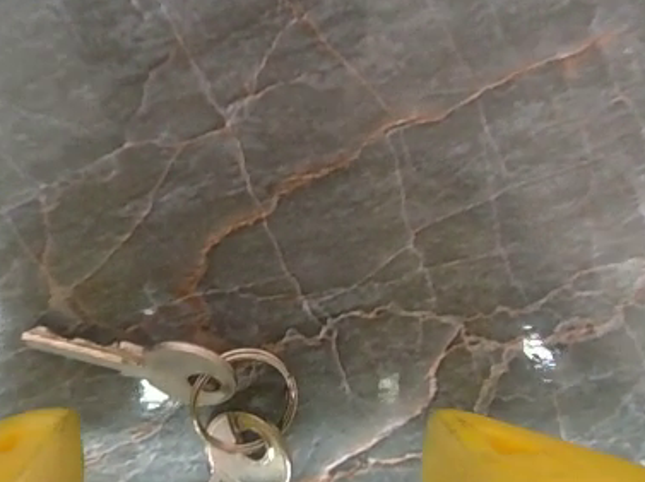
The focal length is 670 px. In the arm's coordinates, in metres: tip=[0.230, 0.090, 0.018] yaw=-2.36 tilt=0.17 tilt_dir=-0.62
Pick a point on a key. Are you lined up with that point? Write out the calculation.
Key: pixel (242, 481)
Where the gripper would land: (255, 417)
Gap right in the picture ≈ -0.001 m
Gap up in the picture ≈ -0.011 m
Picture right, in the arm's axes = (cos(yaw), sin(yaw)) = (cos(-2.36), sin(-2.36)) = (-0.710, -0.704)
Picture up, in the arm's axes = (-sin(yaw), cos(yaw)) = (0.704, -0.710)
Move = gap right * picture right + gap up * picture up = -0.001 * (-0.710, -0.704) + (-0.011) * (0.704, -0.710) = (-0.007, 0.009) m
New position = tip + move = (0.230, 0.090) + (-0.007, 0.009) = (0.223, 0.099) m
Length of the move = sqrt((-0.007)^2 + 0.009^2) = 0.011 m
Lined up (within 0.02 m)? 0.011 < 0.02, so yes
